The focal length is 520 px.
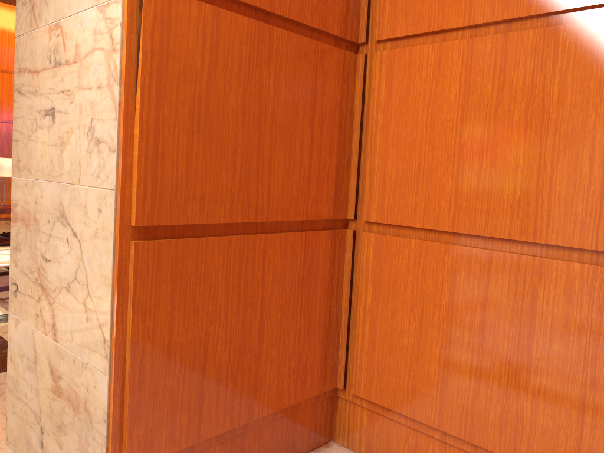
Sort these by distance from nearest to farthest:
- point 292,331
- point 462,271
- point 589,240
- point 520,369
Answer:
point 589,240, point 520,369, point 462,271, point 292,331

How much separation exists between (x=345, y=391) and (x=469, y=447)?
62cm

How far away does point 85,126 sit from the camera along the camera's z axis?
1.78m

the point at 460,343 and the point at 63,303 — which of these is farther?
the point at 460,343

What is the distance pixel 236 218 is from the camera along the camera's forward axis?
194cm

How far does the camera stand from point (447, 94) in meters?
2.07

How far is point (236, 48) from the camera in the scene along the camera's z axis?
1875 mm

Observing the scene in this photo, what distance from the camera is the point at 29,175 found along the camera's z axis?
7.01ft

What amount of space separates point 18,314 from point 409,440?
1.75 metres

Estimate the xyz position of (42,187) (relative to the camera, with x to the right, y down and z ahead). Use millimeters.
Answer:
(-1010, -71, 2037)

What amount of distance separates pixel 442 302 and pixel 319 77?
1052 millimetres

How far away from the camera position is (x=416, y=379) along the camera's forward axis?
2.17 m

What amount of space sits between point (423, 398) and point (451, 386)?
0.49 feet

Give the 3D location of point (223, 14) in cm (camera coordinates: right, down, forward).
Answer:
(-27, -67, 182)

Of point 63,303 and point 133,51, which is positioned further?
point 63,303

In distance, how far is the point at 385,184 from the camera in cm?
228

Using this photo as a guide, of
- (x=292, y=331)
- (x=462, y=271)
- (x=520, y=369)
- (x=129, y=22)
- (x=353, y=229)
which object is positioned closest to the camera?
(x=129, y=22)

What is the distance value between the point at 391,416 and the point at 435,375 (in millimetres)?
320

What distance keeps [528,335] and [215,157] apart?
1280 mm

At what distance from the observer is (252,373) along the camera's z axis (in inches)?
81.3

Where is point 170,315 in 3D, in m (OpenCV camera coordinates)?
(-0.44, 0.37, 1.77)

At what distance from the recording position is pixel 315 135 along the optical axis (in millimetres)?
2214

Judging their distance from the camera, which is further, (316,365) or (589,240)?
(316,365)
